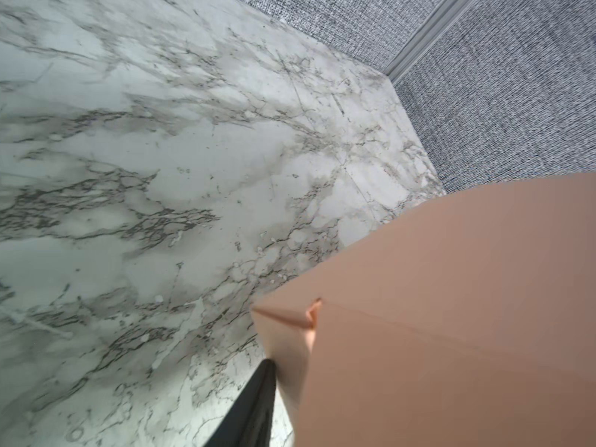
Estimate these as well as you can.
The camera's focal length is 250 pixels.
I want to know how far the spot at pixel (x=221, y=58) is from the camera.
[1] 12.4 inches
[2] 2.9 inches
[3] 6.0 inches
1
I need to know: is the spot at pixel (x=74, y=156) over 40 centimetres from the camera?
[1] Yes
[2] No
2
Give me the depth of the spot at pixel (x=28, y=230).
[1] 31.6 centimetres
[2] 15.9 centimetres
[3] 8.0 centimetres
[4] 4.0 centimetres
2
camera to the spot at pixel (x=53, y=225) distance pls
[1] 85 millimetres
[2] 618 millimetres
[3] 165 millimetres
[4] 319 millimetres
3
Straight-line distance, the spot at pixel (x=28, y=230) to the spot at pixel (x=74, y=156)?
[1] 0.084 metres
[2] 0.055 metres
2
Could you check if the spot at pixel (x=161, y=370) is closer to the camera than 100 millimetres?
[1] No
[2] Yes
1
